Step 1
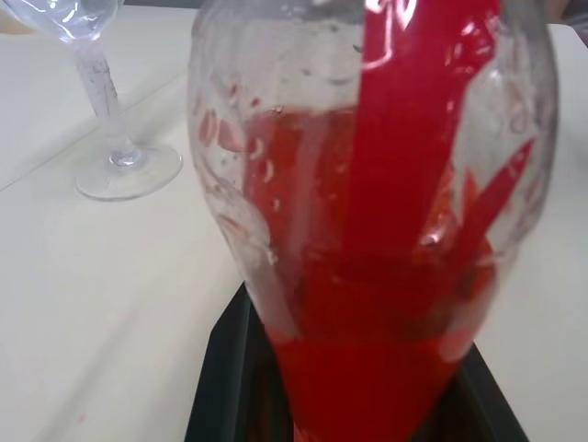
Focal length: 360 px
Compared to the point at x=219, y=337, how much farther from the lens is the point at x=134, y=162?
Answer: 20.1 cm
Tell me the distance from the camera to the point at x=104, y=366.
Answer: 15.5 cm
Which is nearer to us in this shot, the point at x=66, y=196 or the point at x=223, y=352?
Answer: the point at x=223, y=352
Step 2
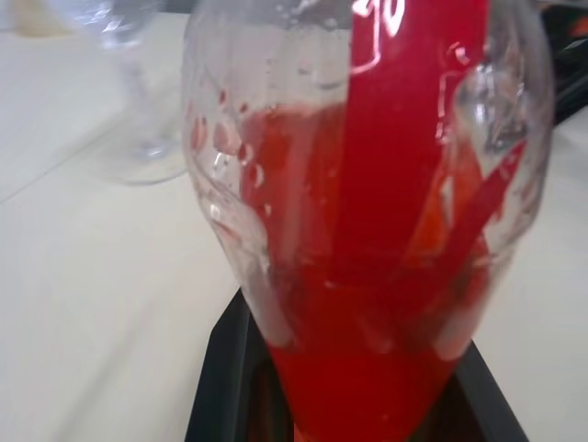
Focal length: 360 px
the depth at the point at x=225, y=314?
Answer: 7.3 cm
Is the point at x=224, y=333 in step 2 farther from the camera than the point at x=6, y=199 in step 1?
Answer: no
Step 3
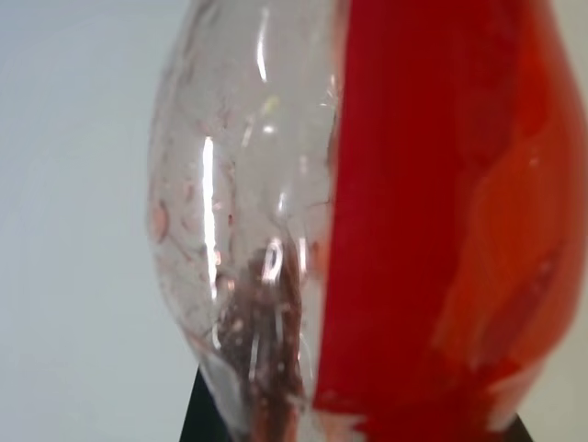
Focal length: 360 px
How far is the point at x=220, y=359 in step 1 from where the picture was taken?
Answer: 6.1 cm
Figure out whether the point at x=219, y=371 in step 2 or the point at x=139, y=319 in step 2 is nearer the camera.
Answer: the point at x=219, y=371 in step 2
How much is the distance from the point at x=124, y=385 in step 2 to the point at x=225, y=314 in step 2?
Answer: 10.7 cm
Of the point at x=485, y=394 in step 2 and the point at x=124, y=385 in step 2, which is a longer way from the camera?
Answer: the point at x=124, y=385 in step 2
